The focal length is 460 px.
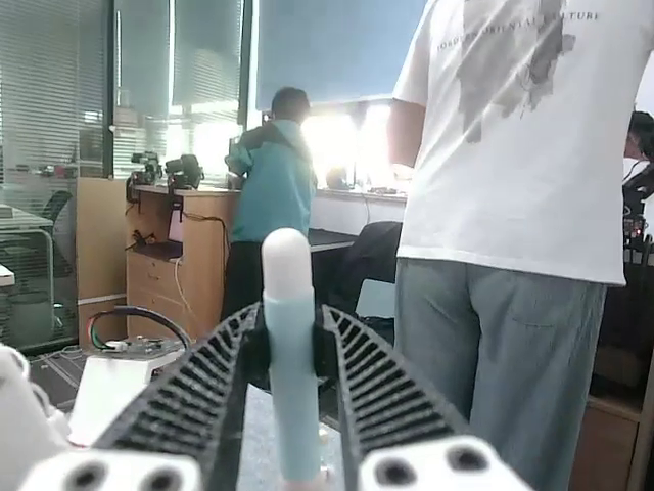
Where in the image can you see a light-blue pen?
(288, 349)

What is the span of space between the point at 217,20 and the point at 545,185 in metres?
2.479

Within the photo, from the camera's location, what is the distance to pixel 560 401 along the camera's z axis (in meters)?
0.605

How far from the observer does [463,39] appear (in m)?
0.648

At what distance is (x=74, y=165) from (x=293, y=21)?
4.458 ft

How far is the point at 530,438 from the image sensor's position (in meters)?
0.624

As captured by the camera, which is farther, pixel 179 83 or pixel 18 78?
pixel 179 83

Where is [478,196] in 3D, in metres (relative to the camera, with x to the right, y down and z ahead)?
(0.213, -0.057, 0.632)

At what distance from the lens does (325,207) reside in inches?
90.46

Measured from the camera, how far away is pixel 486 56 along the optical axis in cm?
62.3

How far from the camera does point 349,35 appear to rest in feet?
7.671

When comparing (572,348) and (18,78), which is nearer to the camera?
(572,348)

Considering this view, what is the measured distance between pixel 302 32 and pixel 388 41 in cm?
54.6

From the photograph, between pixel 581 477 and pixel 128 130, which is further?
pixel 128 130

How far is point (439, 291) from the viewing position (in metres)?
0.699

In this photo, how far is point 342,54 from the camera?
7.758 ft

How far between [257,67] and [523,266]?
96.04 inches

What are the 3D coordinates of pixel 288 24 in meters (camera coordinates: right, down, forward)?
(-0.182, -1.180, 2.566)
